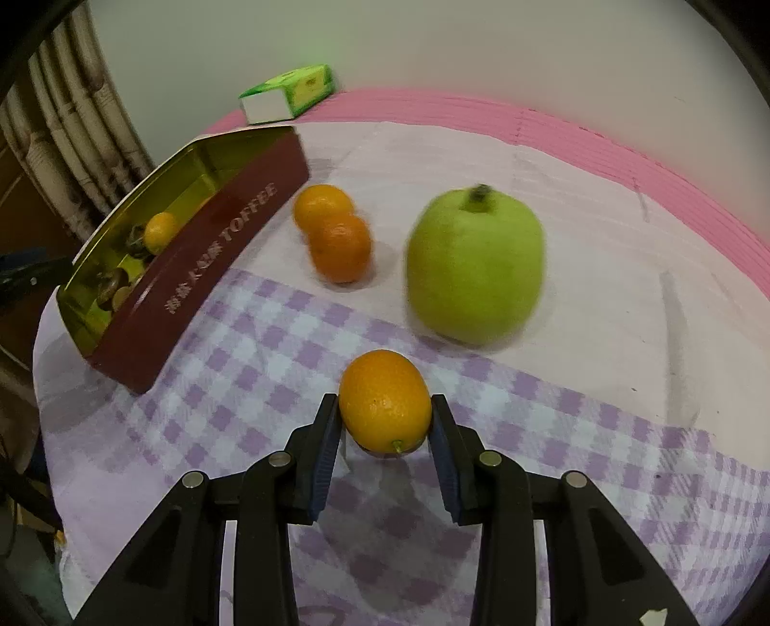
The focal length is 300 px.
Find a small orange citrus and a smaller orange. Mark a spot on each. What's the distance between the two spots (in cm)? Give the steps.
Small orange citrus: pixel (386, 411), depth ≈ 9.6 cm
Smaller orange: pixel (340, 244), depth ≈ 14.0 cm
Difference in the image plane ≈ 7.2 cm
Depth difference = 14.0 - 9.6 = 4.4 cm
Distance = √(difference in the image plane² + depth difference²) = √(7.2² + 4.4²) = 8.4 cm
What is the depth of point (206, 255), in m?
0.161
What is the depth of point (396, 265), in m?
0.167
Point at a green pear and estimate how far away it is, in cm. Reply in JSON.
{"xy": [477, 244], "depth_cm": 9.6}
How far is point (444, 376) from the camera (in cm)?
13.1
